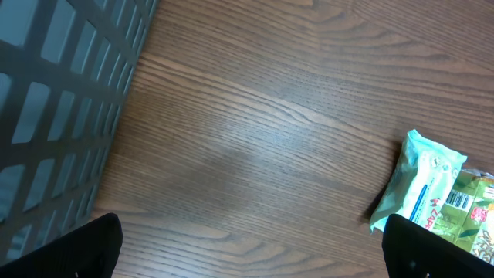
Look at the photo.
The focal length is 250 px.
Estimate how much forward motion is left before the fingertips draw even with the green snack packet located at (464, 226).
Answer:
164mm
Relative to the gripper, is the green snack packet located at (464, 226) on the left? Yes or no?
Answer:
no
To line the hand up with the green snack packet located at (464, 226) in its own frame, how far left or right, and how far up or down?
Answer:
right by 274mm, down by 165mm
